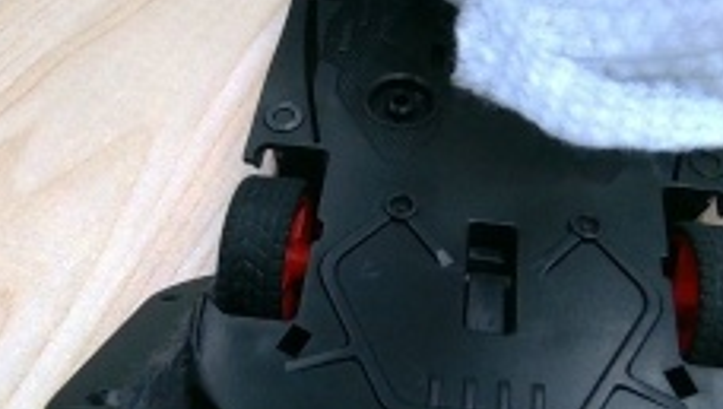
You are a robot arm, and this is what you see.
sensor-to-surface at (378, 144) distance:
3 in.
the black toy car at (480, 321) range from camera:
3 in.
the surface at (632, 175) depth:
3 in.
depth reading for the surface at (534, 264):
3 in.
the surface at (131, 4) observed depth:
7 in.
lens-to-surface at (518, 49) distance:
3 in.
sensor-to-surface at (93, 87) distance:
6 in.
the surface at (518, 49) ↔ the surface at (131, 4) distance:
5 in.
